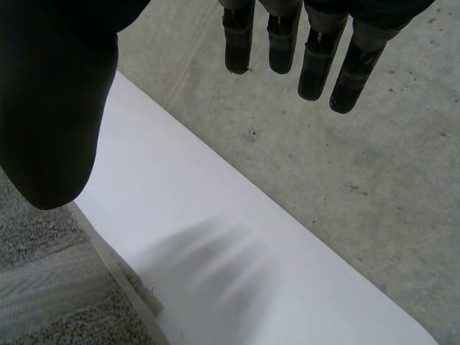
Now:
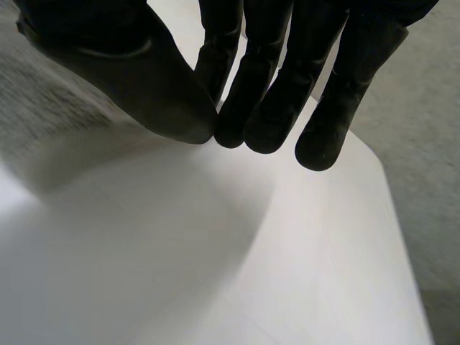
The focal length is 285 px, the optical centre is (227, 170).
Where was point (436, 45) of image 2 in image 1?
out of view
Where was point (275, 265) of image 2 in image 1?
out of view
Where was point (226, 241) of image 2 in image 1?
out of view
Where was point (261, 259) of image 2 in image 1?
out of view
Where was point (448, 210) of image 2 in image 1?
out of view
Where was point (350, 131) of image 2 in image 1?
[392, 302]
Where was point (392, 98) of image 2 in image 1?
[443, 262]
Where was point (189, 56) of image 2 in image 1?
[161, 234]
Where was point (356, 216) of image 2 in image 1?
out of view
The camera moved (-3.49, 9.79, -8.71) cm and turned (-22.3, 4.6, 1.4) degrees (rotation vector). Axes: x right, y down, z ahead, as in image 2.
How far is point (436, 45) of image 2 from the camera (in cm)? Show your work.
Same point in image 1: out of view, so can't triangulate
Depth ≈ 49.9 cm
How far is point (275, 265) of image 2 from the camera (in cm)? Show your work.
Same point in image 1: out of view, so can't triangulate
Depth ≈ 18.7 cm
